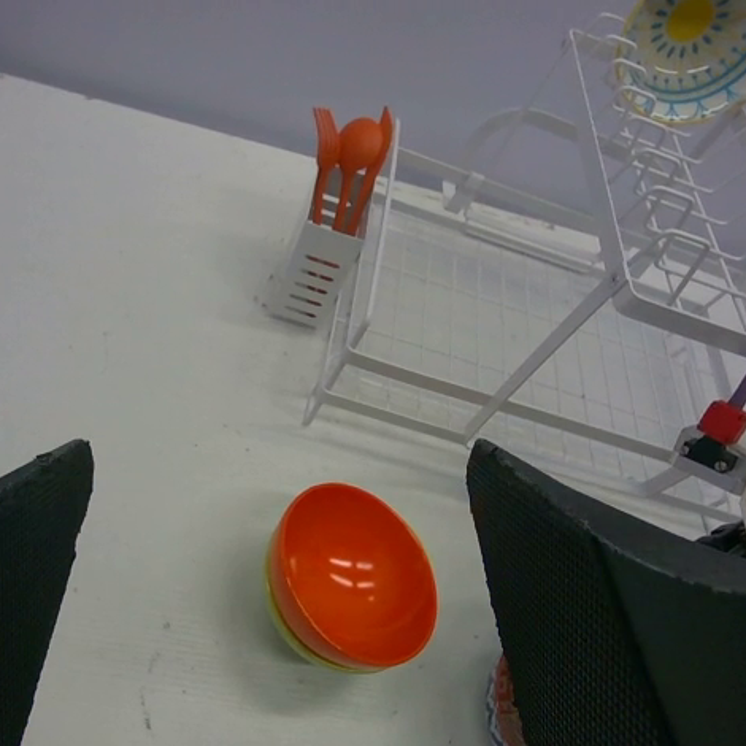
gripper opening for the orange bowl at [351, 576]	11.0 cm.
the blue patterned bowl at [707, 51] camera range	47.2 cm.
